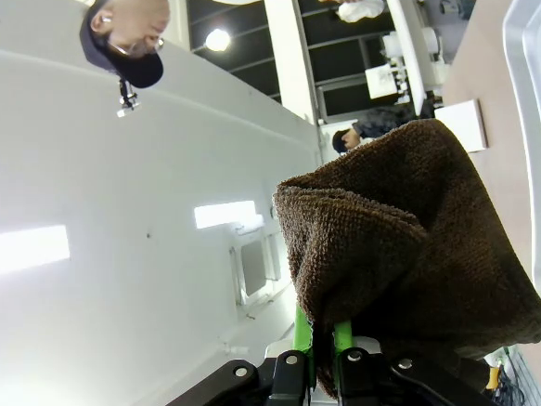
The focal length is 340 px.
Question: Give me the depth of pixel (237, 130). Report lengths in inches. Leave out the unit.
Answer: 135.2

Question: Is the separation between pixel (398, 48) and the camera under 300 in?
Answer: Yes.

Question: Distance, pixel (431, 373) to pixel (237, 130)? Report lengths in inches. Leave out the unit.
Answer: 136.5

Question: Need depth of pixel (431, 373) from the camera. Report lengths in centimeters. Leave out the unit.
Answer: 8.2

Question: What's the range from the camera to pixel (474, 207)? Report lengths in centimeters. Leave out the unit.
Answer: 11.8

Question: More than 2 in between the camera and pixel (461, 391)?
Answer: Yes.

